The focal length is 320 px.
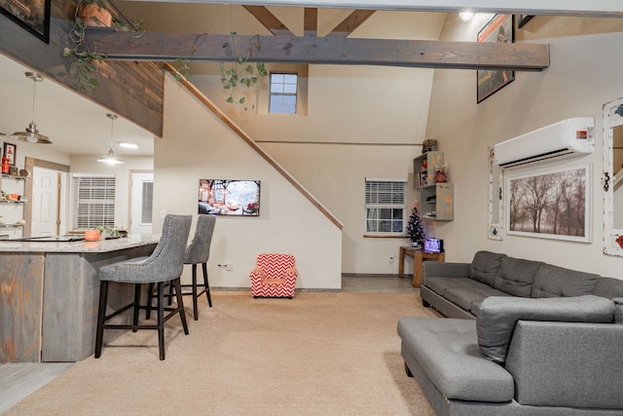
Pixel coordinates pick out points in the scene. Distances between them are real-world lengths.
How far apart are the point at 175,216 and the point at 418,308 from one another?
10.3ft

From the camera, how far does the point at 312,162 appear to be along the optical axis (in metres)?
6.46

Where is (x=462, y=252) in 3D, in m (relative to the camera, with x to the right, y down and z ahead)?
(2.27, 0.67, 4.73)

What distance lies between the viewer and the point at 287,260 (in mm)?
4668

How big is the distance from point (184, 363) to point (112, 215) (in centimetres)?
512

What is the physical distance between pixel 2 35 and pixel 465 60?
12.4 ft

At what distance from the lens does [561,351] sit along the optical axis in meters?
1.50

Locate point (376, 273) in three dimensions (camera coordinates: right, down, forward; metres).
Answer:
(1.30, 1.31, 6.37)

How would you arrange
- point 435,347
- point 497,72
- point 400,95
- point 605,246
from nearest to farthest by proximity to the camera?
point 435,347 → point 605,246 → point 497,72 → point 400,95

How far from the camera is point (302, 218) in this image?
196 inches

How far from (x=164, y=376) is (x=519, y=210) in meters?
3.79

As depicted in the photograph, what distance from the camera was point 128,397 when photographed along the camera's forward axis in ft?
6.59

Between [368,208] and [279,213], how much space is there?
2316 mm

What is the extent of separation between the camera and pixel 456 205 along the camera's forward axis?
4.99m

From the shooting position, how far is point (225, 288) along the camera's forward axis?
16.0 feet

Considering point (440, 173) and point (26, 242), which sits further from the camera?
point (440, 173)

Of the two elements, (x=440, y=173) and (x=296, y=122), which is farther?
(x=296, y=122)

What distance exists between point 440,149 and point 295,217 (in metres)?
2.89

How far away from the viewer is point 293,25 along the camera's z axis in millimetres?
6422

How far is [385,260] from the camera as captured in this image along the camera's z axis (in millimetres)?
6383

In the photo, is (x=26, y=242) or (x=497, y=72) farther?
(x=497, y=72)

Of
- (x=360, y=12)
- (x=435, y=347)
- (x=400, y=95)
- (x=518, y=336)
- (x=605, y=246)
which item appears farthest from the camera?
(x=400, y=95)

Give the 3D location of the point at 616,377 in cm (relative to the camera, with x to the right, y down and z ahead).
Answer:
(145, 81, 151)
